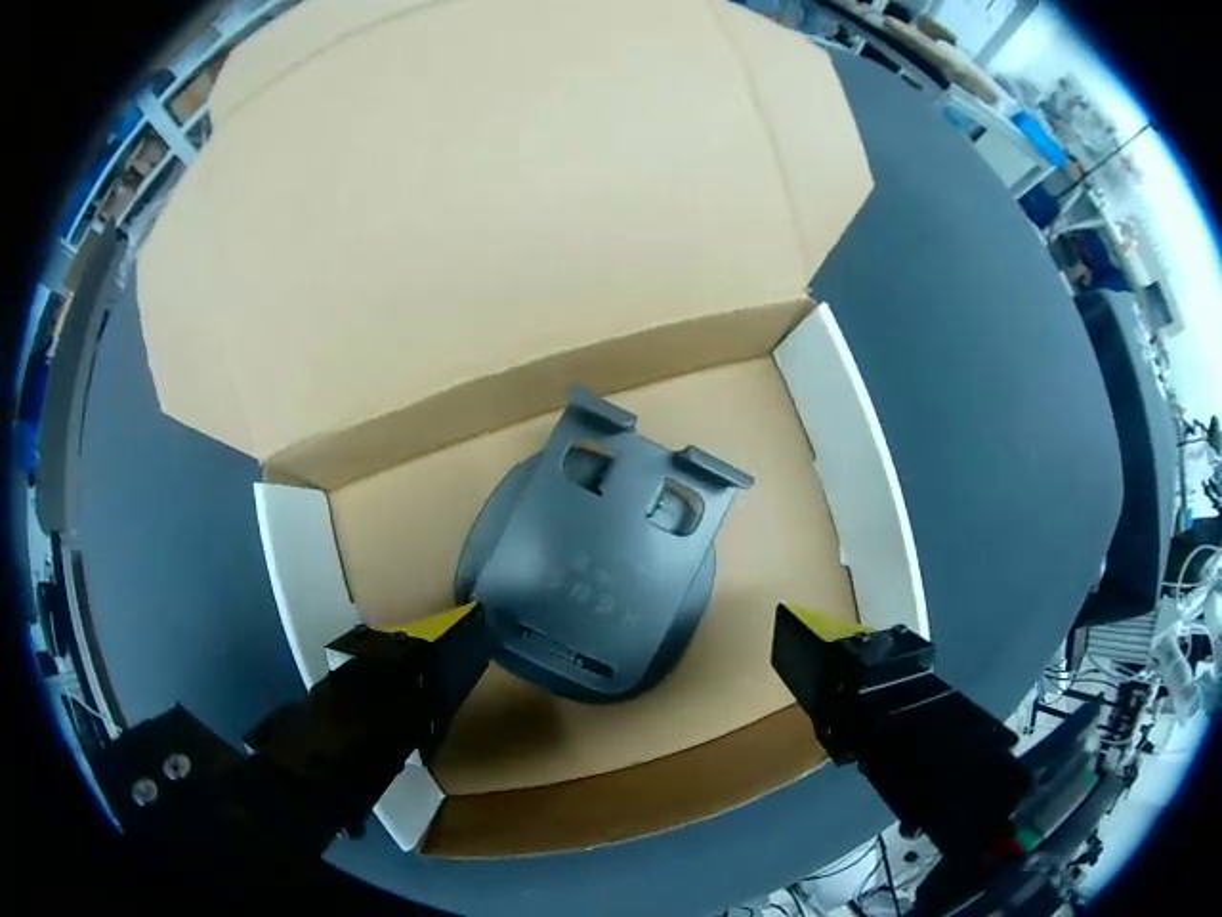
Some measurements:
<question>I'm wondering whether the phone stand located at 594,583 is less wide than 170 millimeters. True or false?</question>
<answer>True.</answer>
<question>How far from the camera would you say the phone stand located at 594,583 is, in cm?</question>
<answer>12.7 centimeters.</answer>
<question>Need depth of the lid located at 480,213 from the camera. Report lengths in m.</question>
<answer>0.086 meters.</answer>
